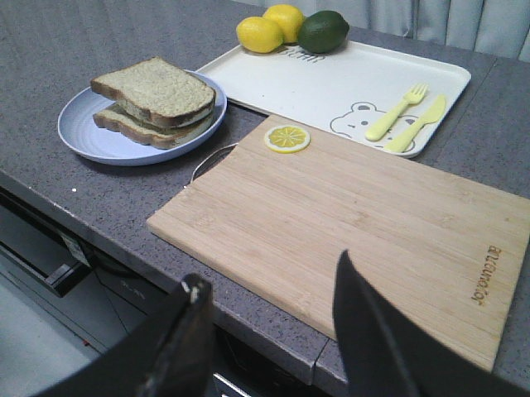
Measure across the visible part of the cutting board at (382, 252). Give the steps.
Actual span ≈ 32.6 cm
Opposite edges: (187, 187), (511, 296)
Span in pixels = √((511 - 187)² + (296 - 187)²) = 342 px
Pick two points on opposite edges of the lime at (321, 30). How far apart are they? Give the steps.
Actual span ≈ 7.4 cm
Opposite edges: (304, 22), (343, 42)
Span in pixels = √((343 - 304)² + (42 - 22)²) = 44 px
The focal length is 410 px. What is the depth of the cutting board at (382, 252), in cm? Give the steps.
Distance = focal length · actual span / span in pixels = 410 · 32.6 / 342 = 39.1 cm
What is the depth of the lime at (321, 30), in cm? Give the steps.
Distance = focal length · actual span / span in pixels = 410 · 7.4 / 44 = 69.0 cm
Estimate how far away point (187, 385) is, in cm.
8.9
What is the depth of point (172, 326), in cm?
8.4
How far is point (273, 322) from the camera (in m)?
0.351
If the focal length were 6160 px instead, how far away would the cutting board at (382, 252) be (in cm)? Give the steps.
Distance = focal length · actual span / span in pixels = 6160 · 32.6 / 342 = 587.2 cm
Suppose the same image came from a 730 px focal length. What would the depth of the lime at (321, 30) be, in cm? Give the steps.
Distance = focal length · actual span / span in pixels = 730 · 7.4 / 44 = 122.8 cm
